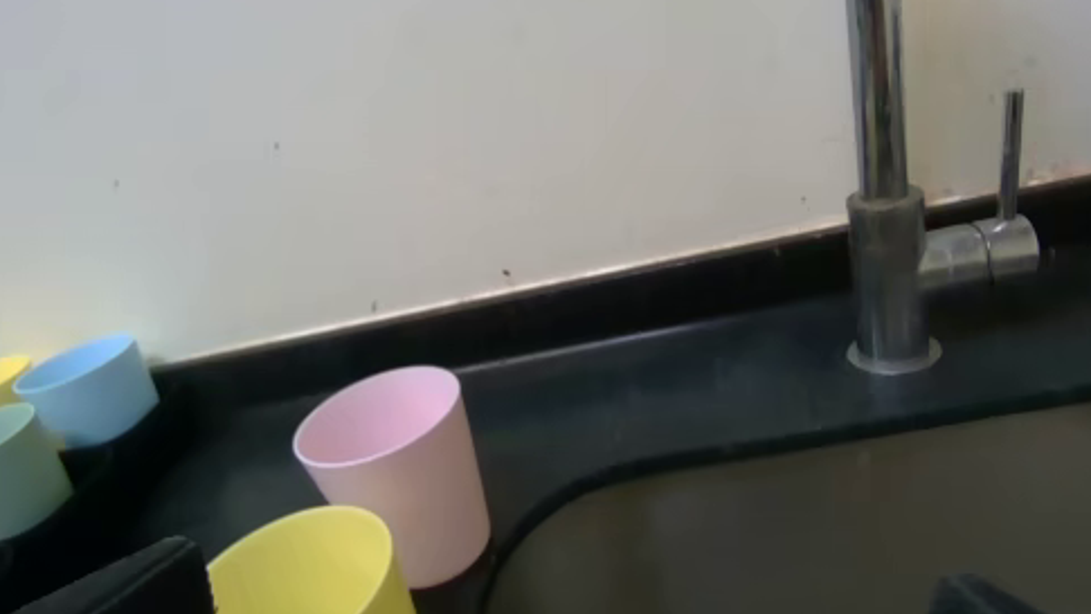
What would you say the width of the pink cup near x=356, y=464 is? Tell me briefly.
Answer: Edge to edge, the pink cup near x=356, y=464 spans 6.4 centimeters.
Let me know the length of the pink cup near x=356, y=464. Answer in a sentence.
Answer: Physically, the pink cup near x=356, y=464 is about 9.9 centimeters in length.
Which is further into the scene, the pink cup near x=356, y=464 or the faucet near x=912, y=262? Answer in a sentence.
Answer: Between the pink cup near x=356, y=464 and the faucet near x=912, y=262, the greater distance from the camera belongs to the faucet.
